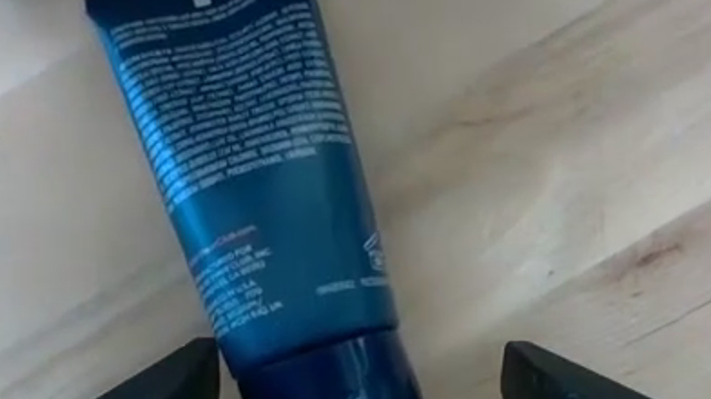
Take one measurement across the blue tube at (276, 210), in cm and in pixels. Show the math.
Physical span: about 3.5 cm
Edges: (179, 242), (364, 182)
Span in pixels = sqrt((364 - 179)^2 + (242 - 182)^2) = 194 px
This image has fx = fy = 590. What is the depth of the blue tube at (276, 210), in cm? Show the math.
Distance from the camera = focal length * physical span / span in pixels = 590 * 3.5 / 194 = 10.6 cm
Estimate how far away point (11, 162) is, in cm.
12.4
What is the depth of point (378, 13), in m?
0.121
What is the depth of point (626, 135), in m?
0.117
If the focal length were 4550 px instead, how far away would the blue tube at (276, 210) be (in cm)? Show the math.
Distance from the camera = focal length * physical span / span in pixels = 4550 * 3.5 / 194 = 82.1 cm
